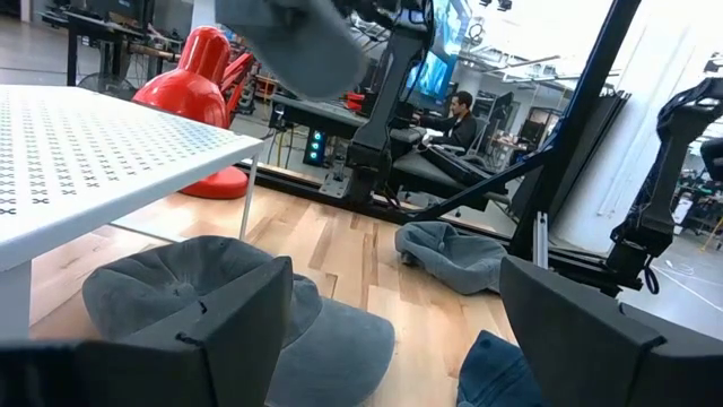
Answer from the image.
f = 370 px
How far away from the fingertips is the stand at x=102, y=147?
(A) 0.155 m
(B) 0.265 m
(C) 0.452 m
B
